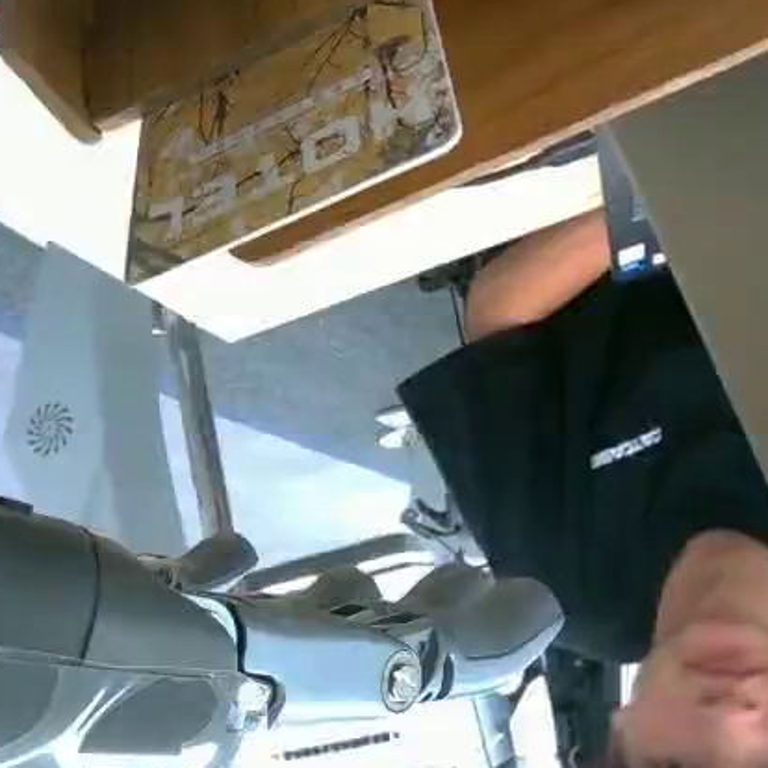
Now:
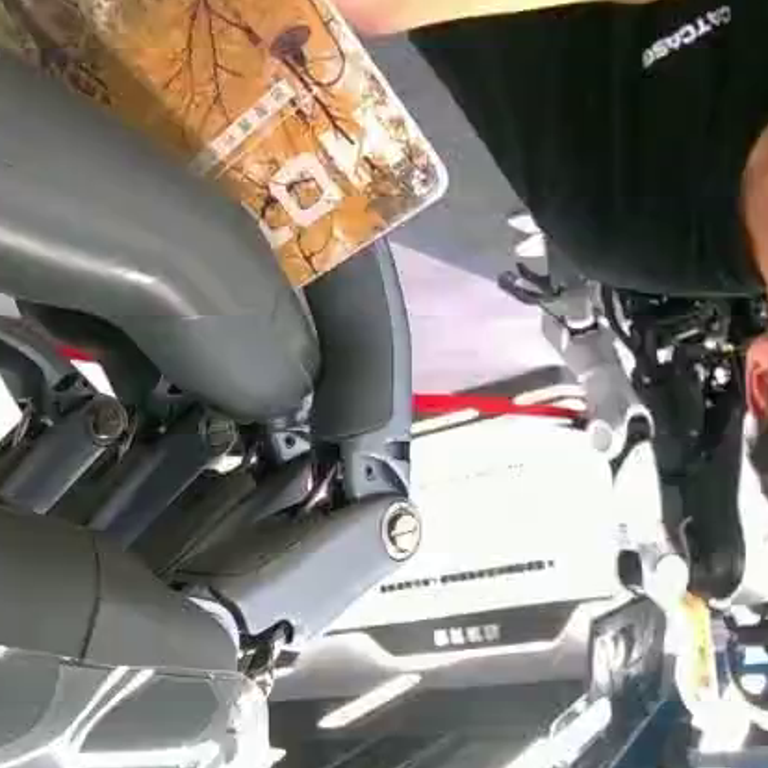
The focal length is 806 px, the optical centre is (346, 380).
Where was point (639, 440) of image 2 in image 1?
[532, 674]
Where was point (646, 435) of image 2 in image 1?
[538, 668]
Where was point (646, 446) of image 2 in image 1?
[539, 679]
